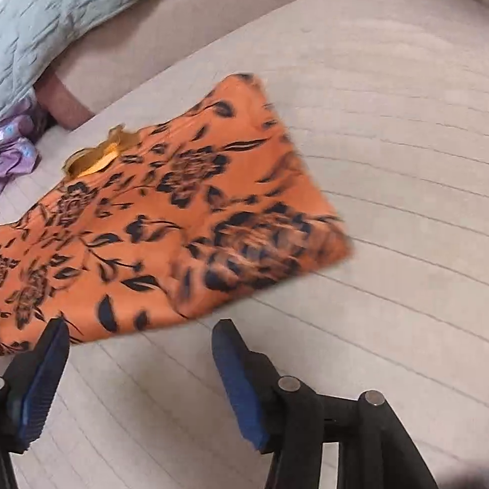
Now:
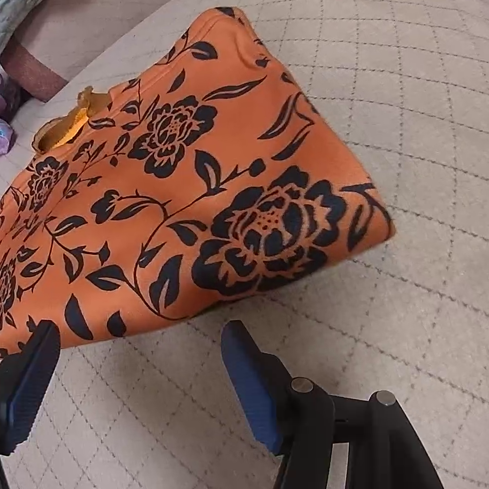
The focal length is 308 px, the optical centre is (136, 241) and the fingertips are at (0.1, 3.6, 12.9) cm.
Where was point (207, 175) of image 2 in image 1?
[214, 202]
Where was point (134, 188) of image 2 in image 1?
[160, 215]
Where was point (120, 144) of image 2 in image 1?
[148, 178]
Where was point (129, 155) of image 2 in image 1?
[157, 188]
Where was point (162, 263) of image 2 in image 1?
[182, 274]
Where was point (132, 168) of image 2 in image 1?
[159, 199]
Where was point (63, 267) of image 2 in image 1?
[98, 274]
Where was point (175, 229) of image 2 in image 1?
[192, 247]
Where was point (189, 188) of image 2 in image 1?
[201, 214]
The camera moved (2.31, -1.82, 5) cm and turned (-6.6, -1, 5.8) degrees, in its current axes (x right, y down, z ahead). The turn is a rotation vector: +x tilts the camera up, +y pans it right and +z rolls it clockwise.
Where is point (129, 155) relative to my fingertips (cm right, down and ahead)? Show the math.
Same point in image 1: (157, 188)
Lens distortion: small
Corrected for the turn = (157, 188) rotated by (6.6, 1, -5.8) degrees = (156, 148)
Shift in x = 156 - 129 = 27 px
Pixels from centre = 156 - 136 = 20 px
Depth = (focal length * move right - pixels from centre * move ahead) / shift = (308 * 2.31 - 20 * 5) / 27 = (711.48 - 100) / 27 = 611.48 / 27 = 22.6 cm
Right of the camera ≈ -0.5 cm
Down from the camera ≈ -6.5 cm
From the fingertips = (right, down, depth) - fingertips = (-0.5, -6.5, 22.6) - (0.1, 3.6, 12.9) = (-0.6, -10.1, 9.7) cm
If I closed now, would that point be between the fingertips? no
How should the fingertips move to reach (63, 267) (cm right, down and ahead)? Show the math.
Same point in image 1: (98, 274)
Lens distortion: small
Corrected for the turn = (98, 274) rotated by (6.6, 1, -5.8) degrees = (105, 242)
Shift in x = 105 - 63 = 42 px
Pixels from centre = 105 - 136 = -31 px
Depth = (focal length * move right - pixels from centre * move ahead) / shift = (308 * 2.31 - (-31) * 5) / 42 = (711.48 - (-155)) / 42 = 866.48 / 42 = 20.6 cm
Right of the camera = (x - centre x) * depth / focal length = (63 - 136) * 20.6 / 308 = -4.9 cm
Down from the camera = (y - centre y) * depth / focal length = (267 - 241) * 20.6 / 308 = 1.7 cm
From the fingertips = (right, down, depth) - fingertips = (-4.9, 1.7, 20.6) - (0.1, 3.6, 12.9) = (-5.0, -1.9, 7.7) cm
If I closed now, would that point be between the fingertips? no
